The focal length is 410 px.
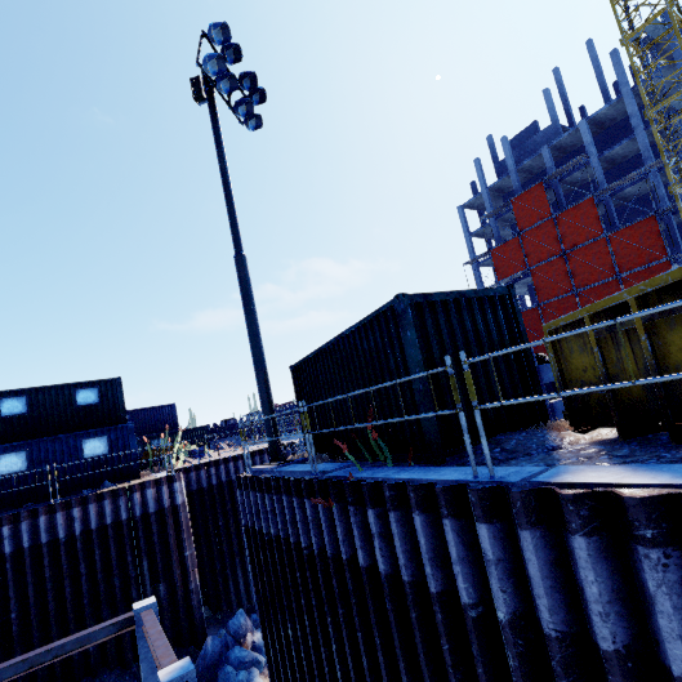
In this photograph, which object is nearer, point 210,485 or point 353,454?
point 353,454

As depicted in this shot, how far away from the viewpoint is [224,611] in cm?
2040

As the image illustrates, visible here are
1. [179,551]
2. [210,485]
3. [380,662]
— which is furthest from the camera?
[210,485]

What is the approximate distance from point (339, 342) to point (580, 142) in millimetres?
48162

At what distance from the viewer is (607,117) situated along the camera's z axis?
4027cm

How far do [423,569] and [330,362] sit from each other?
190 inches

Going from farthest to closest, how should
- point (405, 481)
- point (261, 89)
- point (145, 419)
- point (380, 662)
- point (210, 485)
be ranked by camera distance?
1. point (145, 419)
2. point (210, 485)
3. point (261, 89)
4. point (380, 662)
5. point (405, 481)

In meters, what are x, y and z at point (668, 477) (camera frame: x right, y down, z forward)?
(2.54, 1.06, 3.08)

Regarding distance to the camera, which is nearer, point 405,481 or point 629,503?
point 629,503

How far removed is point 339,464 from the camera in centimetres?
789

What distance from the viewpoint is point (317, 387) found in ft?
32.9

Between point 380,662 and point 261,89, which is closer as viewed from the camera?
point 380,662

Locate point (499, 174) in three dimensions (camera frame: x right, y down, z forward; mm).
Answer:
(20212, -20979, 52605)

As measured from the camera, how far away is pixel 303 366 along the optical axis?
10.7 meters

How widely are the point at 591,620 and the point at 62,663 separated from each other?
716 inches

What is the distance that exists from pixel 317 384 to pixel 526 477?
20.8 feet

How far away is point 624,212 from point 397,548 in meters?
48.0

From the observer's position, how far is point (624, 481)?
10.6ft

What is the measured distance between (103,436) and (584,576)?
65.3ft

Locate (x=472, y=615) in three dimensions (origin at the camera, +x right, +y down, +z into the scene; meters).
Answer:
(1.41, 2.94, 4.25)

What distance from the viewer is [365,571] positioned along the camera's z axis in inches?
233

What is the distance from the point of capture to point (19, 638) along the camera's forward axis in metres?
13.7

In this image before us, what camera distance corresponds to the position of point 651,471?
10.9ft
